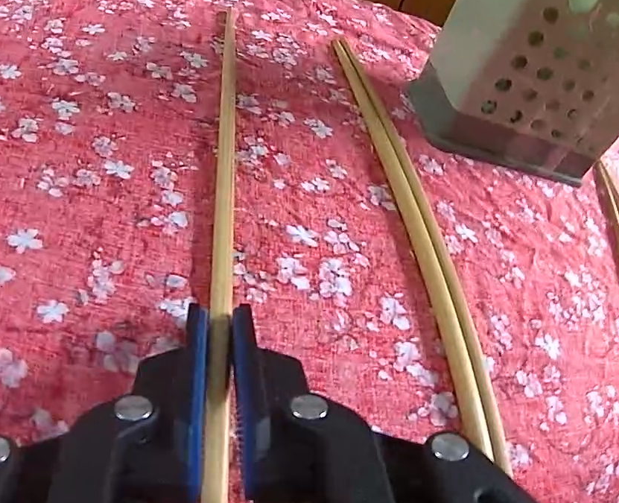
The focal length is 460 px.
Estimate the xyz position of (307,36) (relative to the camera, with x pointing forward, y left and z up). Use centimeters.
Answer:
(24.3, -0.2, 12.2)

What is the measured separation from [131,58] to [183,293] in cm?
12.2

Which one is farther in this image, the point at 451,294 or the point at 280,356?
the point at 451,294

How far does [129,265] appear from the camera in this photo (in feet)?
0.426

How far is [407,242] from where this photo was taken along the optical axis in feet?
0.576

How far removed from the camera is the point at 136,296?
0.126m

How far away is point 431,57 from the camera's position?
0.736 ft

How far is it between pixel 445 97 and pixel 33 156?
0.187 m

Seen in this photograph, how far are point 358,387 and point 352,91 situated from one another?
14.9 cm

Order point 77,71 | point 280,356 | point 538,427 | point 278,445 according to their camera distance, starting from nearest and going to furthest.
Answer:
1. point 278,445
2. point 280,356
3. point 538,427
4. point 77,71

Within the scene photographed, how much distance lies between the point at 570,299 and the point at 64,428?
0.208 meters

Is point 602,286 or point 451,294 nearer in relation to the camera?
point 451,294

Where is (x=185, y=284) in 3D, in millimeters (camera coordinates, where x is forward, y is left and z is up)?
(133, 37, -10)

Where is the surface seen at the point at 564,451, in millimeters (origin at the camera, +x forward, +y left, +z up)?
(145, -102, -77)

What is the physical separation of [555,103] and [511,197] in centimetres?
5.4

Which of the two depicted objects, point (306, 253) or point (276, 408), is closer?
point (276, 408)

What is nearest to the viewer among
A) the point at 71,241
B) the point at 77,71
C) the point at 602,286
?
the point at 71,241

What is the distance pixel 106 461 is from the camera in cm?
5.9

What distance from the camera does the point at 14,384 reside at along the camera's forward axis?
0.322ft

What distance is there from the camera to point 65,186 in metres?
0.136

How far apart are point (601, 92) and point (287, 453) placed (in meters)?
0.232

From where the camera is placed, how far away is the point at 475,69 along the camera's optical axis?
0.618ft

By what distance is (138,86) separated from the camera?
0.176 meters
